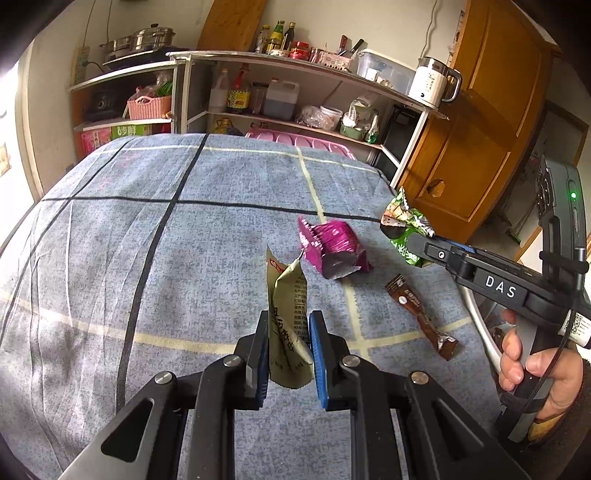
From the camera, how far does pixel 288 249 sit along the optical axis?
0.206m

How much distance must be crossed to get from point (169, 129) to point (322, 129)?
0.755m

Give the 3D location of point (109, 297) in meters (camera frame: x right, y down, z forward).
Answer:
(-0.142, 0.030, 0.131)

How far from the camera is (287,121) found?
1025 millimetres

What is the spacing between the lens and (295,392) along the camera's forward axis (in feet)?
0.410

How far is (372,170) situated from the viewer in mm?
396

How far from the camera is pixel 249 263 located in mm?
186

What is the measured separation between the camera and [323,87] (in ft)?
3.285

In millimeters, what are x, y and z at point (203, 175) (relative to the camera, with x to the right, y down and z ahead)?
(-116, -107, 265)

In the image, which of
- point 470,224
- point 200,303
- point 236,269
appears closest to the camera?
point 200,303

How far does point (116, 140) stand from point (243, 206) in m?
0.371

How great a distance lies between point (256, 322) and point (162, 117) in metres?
0.993

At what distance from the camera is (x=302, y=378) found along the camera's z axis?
0.100 metres

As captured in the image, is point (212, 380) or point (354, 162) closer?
point (212, 380)

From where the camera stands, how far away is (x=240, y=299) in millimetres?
163

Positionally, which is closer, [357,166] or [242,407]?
[242,407]

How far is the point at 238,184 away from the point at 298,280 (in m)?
0.195

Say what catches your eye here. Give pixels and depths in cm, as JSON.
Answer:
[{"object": "brown sachet", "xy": [421, 318], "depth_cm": 17.6}, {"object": "beige wrapper", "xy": [288, 325], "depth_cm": 10.8}, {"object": "magenta wrapper", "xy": [332, 247], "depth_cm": 17.9}]
